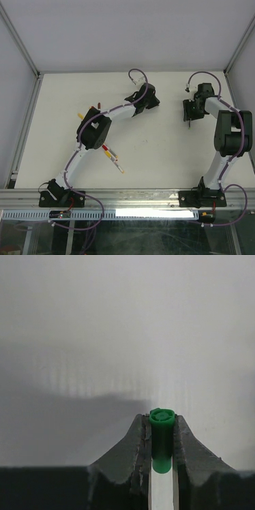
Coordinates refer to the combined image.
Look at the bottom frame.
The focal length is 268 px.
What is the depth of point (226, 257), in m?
0.193
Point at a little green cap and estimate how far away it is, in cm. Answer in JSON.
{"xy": [162, 435], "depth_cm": 12.8}
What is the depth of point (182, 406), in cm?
17.9
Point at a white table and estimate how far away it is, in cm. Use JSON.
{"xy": [150, 303], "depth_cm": 15.6}
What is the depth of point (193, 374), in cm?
18.3
